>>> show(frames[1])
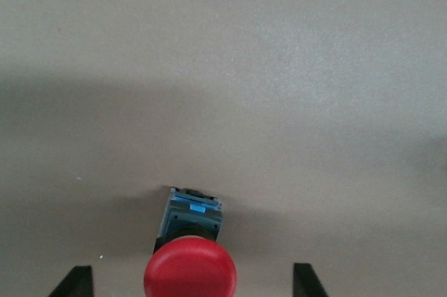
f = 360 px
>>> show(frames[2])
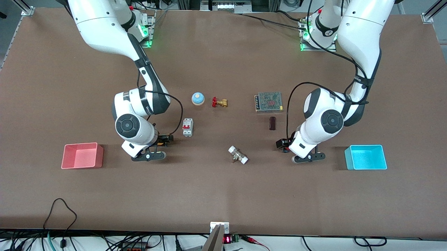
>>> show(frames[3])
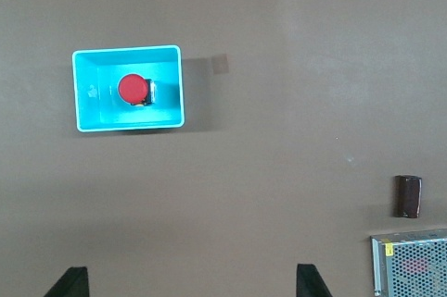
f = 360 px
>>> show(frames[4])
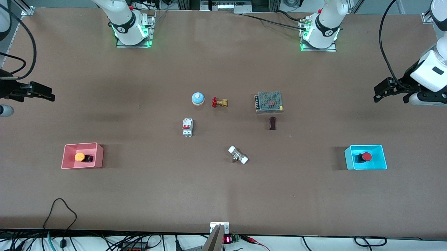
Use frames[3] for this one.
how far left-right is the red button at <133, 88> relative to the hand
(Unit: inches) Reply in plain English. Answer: 4 inches to the left to line up with the red button at <133, 88>.
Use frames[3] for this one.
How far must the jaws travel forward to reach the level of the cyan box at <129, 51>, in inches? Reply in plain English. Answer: About 13 inches.
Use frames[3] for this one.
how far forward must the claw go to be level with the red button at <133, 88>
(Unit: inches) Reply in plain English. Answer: Roughly 12 inches.
